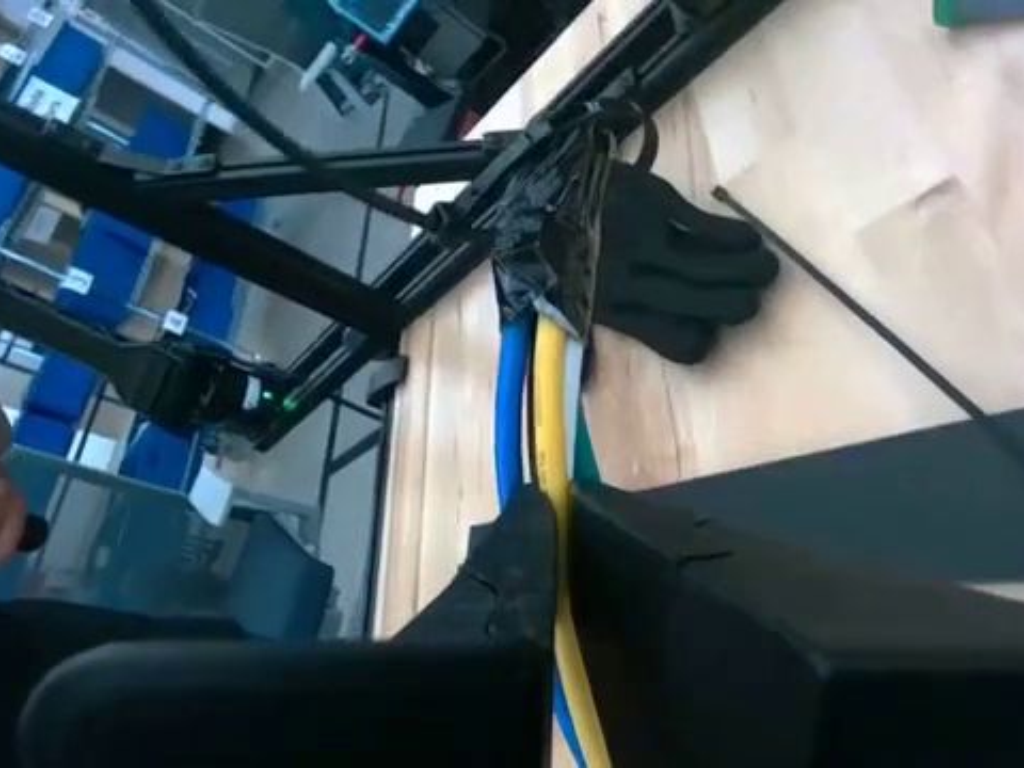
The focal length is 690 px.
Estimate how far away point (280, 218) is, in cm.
438.1
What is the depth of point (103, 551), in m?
2.752
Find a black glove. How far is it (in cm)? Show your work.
Location: (685, 259)
Endpoints: (632, 336), (699, 210)
Size in the image = sqrt((699 - 632)^2 + (336 - 210)^2) = 143 px
Physical size: about 7.0 cm
Distance = focal length * physical size / size in the image = 690 * 7.0 / 143 = 33.8 cm
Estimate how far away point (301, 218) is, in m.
4.239
